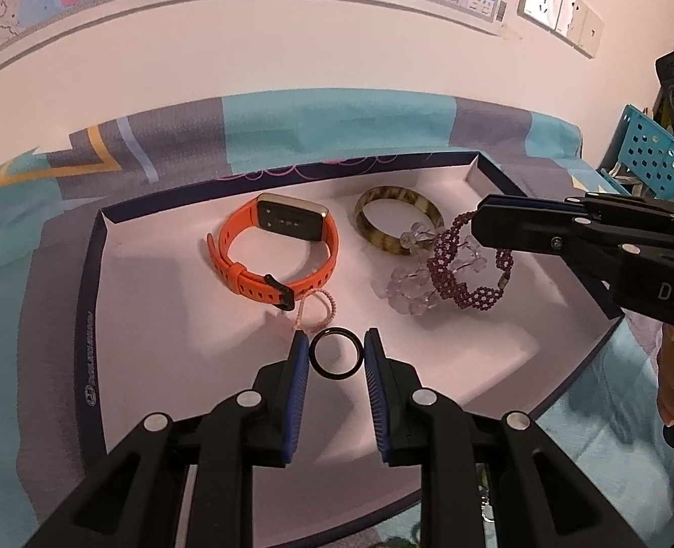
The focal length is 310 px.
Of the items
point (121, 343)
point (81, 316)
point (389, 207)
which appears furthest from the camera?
point (389, 207)

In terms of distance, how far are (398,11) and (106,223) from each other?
30.0 cm

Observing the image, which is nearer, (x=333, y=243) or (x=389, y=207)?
(x=333, y=243)

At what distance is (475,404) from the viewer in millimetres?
135

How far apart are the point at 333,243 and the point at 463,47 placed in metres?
0.29

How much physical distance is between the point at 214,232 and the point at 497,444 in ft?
0.58

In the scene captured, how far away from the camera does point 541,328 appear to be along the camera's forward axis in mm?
168

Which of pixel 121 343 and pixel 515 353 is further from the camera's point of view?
pixel 515 353

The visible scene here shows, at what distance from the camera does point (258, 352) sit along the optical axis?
139mm

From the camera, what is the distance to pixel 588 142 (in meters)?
0.49

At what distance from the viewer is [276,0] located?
6.87 inches

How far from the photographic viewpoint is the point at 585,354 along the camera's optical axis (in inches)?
6.19

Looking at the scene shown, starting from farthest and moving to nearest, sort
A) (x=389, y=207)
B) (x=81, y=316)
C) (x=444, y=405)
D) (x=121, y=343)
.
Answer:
(x=389, y=207) > (x=121, y=343) > (x=81, y=316) > (x=444, y=405)

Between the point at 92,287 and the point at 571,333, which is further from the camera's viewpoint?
the point at 571,333

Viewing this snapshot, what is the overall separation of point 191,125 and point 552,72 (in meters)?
0.50

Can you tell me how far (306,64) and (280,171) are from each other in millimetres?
131

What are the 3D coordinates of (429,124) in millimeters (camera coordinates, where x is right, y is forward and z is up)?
(103, 304, 164)

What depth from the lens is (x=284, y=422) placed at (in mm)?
74

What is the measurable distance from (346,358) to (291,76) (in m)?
0.24

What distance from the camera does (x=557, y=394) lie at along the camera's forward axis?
0.365ft

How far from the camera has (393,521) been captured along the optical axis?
0.10 meters

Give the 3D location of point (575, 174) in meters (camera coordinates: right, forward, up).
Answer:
(0.346, 0.336, 0.138)

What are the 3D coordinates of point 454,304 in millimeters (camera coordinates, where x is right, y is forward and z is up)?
(68, 172, -18)
